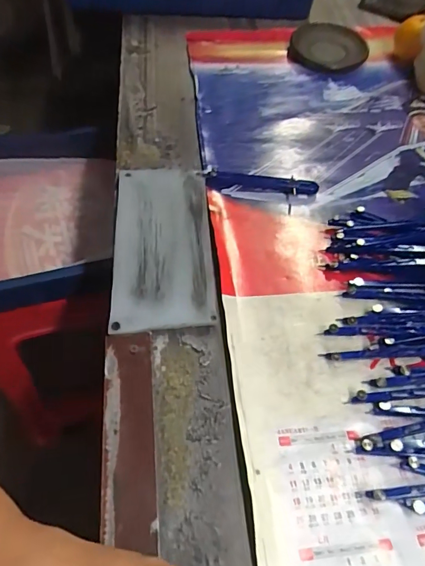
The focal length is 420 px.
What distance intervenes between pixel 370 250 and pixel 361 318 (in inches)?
2.98

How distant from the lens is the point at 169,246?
1.319 ft

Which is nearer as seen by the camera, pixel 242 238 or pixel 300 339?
pixel 300 339

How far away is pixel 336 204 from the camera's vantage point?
0.455m

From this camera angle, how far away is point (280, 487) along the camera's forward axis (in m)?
0.290

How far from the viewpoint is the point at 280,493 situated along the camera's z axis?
0.289 m

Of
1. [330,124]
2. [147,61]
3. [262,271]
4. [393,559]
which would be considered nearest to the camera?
[393,559]

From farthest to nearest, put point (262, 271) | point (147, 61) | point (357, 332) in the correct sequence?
1. point (147, 61)
2. point (262, 271)
3. point (357, 332)

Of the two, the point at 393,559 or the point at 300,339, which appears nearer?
the point at 393,559

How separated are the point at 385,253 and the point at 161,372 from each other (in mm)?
239

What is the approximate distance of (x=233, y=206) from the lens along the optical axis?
45.0 cm

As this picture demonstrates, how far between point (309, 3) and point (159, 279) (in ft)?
1.928

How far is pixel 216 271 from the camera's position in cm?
39.4

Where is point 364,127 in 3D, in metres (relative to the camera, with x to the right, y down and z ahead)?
(0.196, -0.200, 0.536)

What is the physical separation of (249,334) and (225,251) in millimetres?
91

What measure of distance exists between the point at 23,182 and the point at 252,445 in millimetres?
594

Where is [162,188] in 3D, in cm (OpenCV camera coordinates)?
(-5.5, -10.2, 45.2)

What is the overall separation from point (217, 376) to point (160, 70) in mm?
443

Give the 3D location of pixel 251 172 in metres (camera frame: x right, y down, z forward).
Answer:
(0.045, -0.128, 0.479)

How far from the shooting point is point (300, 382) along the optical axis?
34.0cm

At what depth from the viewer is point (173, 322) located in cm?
35.9

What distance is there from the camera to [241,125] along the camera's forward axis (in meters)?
0.526

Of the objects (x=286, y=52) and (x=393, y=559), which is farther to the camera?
(x=286, y=52)
